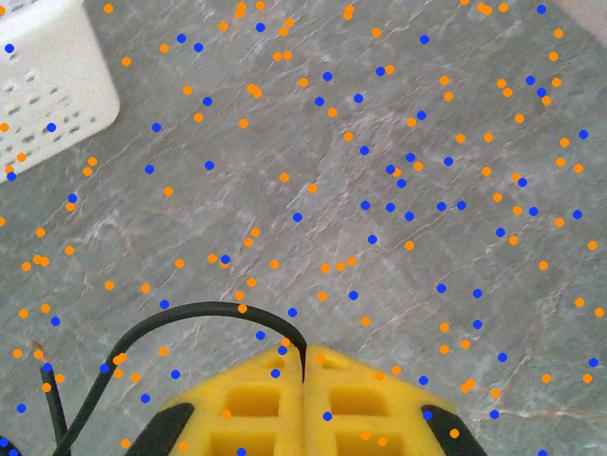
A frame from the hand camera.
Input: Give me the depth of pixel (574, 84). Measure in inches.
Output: I'd say 9.7 in.
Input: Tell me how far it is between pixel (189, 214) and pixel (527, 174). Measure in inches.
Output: approx 8.3 in
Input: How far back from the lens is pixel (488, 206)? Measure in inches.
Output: Roughly 8.7 in.
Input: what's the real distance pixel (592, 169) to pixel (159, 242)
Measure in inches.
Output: I get 10.6 in.
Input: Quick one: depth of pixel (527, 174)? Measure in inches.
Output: Approximately 8.9 in.
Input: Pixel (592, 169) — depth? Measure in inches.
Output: Close to 8.9 in.
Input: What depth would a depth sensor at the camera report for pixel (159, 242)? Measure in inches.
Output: Maybe 8.9 in.
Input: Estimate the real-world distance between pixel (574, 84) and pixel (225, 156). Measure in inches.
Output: Close to 9.4 in.
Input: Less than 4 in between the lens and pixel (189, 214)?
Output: No
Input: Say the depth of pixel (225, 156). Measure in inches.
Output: Its depth is about 9.5 in.
